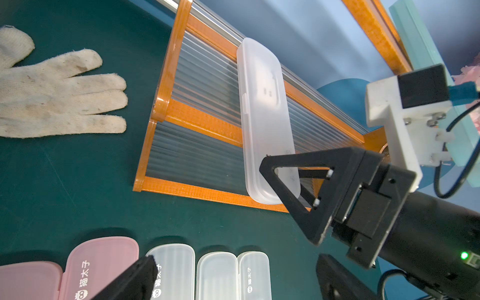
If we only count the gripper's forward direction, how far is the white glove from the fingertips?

17.1 cm

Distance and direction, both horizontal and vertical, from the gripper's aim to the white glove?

24.7 cm to the left, 5.4 cm up

